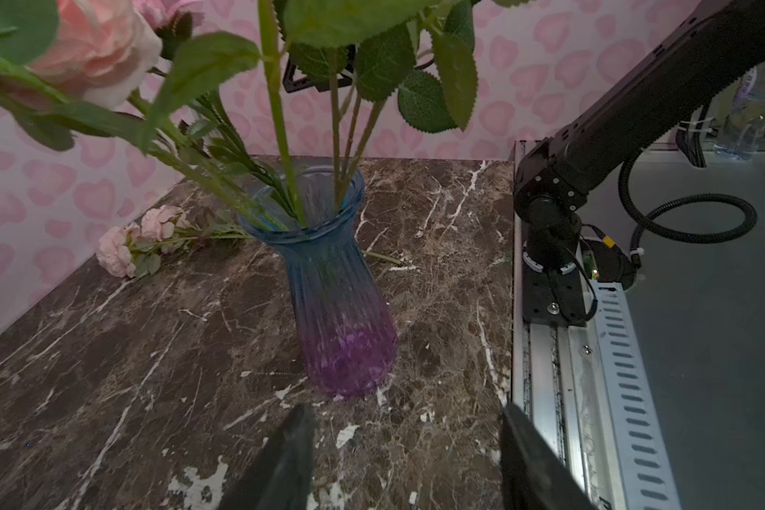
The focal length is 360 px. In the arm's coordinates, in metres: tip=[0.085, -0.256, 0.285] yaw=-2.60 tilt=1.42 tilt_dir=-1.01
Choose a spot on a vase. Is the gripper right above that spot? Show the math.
Vase: pixel (342, 315)
Spot straight below the gripper: below the picture
Offset right in the picture ≈ -0.075 m
Offset up in the picture ≈ 0.171 m
Picture right, in the arm's axes = (cos(yaw), sin(yaw)) = (cos(-2.60), sin(-2.60)) = (-0.857, -0.516)
Picture up, in the arm's axes = (-sin(yaw), cos(yaw)) = (0.516, -0.857)
Move = offset right × picture right + offset up × picture up = -0.075 × (-0.857, -0.516) + 0.171 × (0.516, -0.857) = (0.153, -0.108) m
Goal = tip + move = (0.085, -0.256) + (0.153, -0.108) = (0.238, -0.364) m
Length of the move = √(0.153² + (-0.108)²) = 0.187 m
Lined up (within 0.02 m)? 0.187 ≥ 0.02, so no
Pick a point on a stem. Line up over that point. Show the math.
Stem: pixel (266, 15)
Spot straight below the gripper: below the picture
Offset right in the picture ≈ -0.045 m
Offset up in the picture ≈ 0.113 m
Picture right, in the arm's axes = (cos(yaw), sin(yaw)) = (cos(-2.60), sin(-2.60)) = (-0.857, -0.516)
Picture up, in the arm's axes = (-sin(yaw), cos(yaw)) = (0.516, -0.857)
Move = offset right × picture right + offset up × picture up = -0.045 × (-0.857, -0.516) + 0.113 × (0.516, -0.857) = (0.097, -0.074) m
Goal = tip + move = (0.085, -0.256) + (0.097, -0.074) = (0.182, -0.330) m
Length of the move = √(0.097² + (-0.074)²) = 0.122 m
Lined up before moving (within 0.02 m)? 0.122 ≥ 0.02, so no
